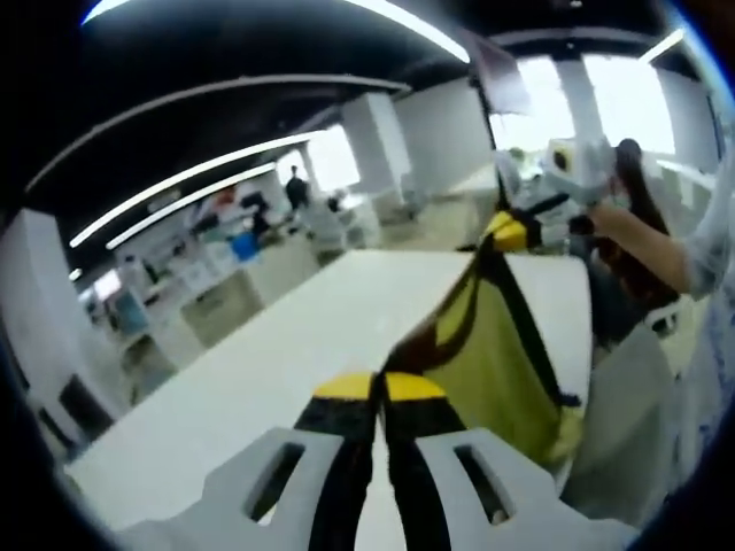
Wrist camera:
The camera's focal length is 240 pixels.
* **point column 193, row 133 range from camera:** 263 cm
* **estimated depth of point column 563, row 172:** 19 cm
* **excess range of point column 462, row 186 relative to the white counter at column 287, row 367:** 172 cm
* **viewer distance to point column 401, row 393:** 9 cm
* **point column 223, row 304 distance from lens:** 349 cm
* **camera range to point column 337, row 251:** 264 cm
